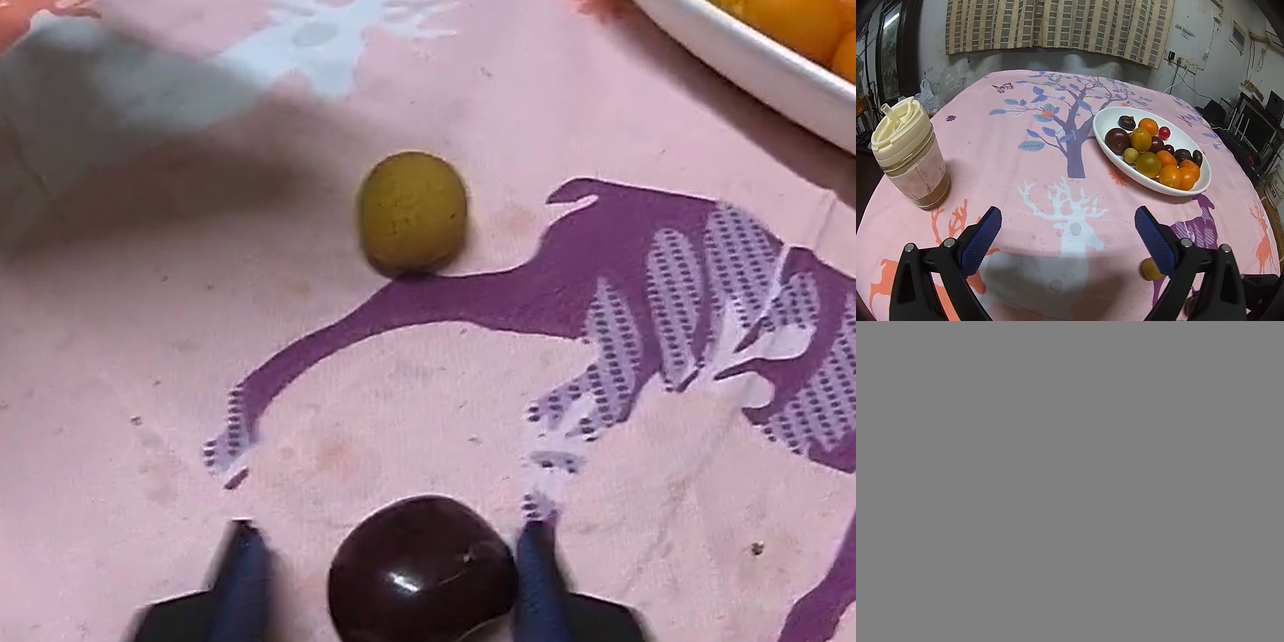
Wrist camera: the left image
The breadth of the small yellow-green fruit at (412, 211) is about 1.0 inches.
In this photo, of the dark red cherry at (420, 583) and the small yellow-green fruit at (412, 211), the more distant one is the small yellow-green fruit.
